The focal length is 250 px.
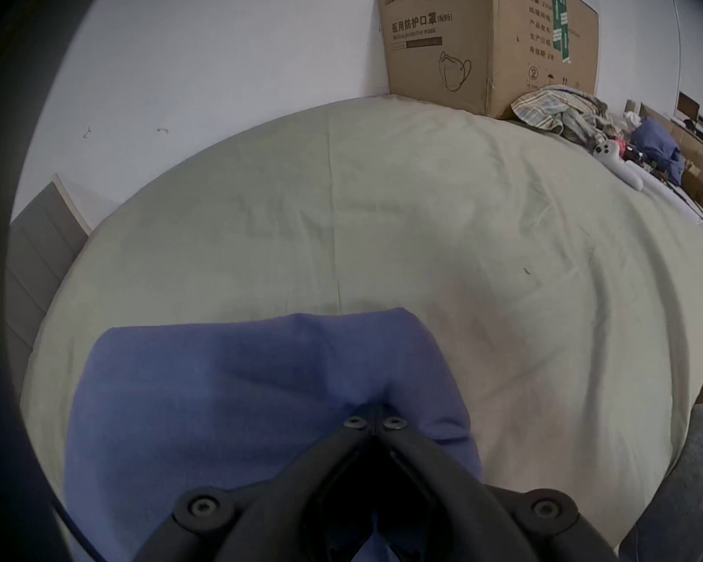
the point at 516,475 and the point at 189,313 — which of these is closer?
the point at 516,475

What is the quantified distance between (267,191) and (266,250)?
127mm

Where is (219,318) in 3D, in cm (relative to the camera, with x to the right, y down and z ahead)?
(-10.1, 2.7, 17.3)

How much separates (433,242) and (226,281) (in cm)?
17.2

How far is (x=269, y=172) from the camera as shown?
350mm

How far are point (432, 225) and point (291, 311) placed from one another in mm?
129

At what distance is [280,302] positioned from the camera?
0.558 feet

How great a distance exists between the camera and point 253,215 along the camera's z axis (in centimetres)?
26.5

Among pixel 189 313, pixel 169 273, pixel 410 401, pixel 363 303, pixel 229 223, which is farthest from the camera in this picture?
pixel 229 223

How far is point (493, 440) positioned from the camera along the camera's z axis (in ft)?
0.29

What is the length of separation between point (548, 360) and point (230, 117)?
43.75 inches

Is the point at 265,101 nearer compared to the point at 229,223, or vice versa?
the point at 229,223

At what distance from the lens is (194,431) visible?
11.7 centimetres

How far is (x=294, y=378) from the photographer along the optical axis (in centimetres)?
12.8

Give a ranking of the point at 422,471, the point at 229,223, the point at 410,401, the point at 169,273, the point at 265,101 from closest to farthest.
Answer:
the point at 422,471, the point at 410,401, the point at 169,273, the point at 229,223, the point at 265,101

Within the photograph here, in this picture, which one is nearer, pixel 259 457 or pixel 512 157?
pixel 259 457

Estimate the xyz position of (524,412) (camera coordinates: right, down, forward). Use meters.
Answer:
(0.086, 0.066, 0.092)

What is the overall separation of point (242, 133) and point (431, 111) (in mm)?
647

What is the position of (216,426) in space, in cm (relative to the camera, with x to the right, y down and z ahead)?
(-8.3, 8.4, 11.8)

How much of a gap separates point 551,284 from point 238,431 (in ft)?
0.73

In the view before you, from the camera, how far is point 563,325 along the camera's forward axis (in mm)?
115

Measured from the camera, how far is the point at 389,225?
20.4cm

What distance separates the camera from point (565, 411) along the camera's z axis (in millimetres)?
84
